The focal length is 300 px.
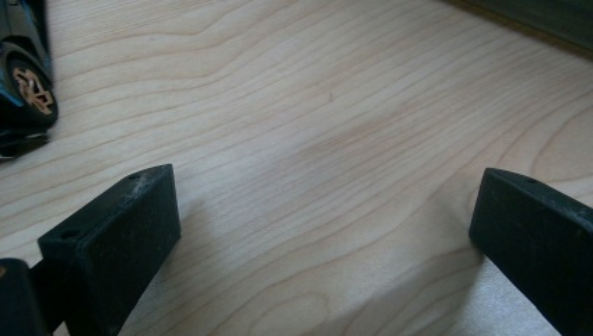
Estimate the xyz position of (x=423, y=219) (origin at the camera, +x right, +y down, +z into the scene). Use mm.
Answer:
(41, 16, 98)

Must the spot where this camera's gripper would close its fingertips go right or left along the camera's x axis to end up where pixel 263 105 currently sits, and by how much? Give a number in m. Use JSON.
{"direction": "left", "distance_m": 0.022}

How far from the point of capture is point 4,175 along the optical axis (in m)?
0.104

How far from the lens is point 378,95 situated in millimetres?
118

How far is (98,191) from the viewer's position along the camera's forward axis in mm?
101

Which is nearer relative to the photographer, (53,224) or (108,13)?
(53,224)

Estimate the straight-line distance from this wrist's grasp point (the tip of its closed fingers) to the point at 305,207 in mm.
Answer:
17

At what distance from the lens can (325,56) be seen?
12.7 centimetres

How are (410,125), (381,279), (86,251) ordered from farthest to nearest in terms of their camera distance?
(410,125)
(381,279)
(86,251)

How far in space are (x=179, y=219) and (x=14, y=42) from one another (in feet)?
0.281

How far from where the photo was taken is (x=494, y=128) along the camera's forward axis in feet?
0.369

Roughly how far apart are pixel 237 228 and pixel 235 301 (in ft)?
0.070

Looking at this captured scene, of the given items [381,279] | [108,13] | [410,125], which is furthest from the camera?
[108,13]

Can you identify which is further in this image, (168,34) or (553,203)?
(168,34)

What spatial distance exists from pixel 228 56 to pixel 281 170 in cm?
5.7

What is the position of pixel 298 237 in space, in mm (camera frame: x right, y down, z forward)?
(1, 22, 95)

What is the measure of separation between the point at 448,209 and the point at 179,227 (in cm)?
8.7

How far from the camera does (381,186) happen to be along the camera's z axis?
102 mm

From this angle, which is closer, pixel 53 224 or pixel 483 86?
pixel 53 224

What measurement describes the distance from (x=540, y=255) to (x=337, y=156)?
61 mm

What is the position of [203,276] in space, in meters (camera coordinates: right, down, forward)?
(-0.028, 0.032, 0.090)

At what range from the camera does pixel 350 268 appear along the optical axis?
0.091 meters

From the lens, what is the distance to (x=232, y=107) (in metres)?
0.116

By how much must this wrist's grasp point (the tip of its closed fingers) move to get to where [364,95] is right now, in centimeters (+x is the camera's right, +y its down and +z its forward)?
(1.7, -3.6, 0.5)

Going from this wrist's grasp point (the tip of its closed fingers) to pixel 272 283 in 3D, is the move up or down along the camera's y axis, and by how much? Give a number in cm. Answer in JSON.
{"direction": "down", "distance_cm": 2.7}

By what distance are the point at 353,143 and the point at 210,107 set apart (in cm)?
5.5

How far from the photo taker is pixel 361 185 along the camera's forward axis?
0.103 meters
